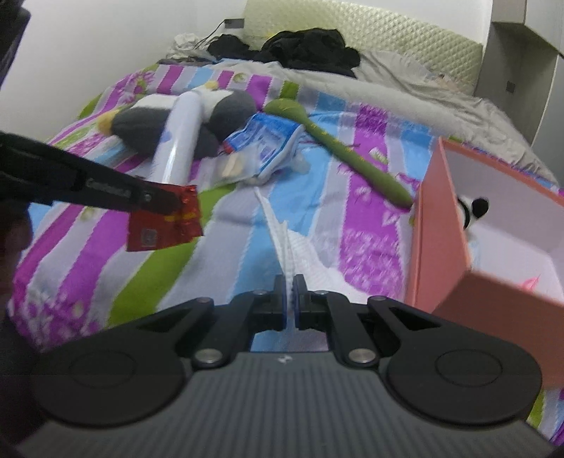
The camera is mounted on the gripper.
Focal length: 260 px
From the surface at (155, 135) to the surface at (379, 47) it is 178.9 cm.
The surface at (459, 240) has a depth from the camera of 15.8 cm.
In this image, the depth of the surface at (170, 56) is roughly 153.0 cm.
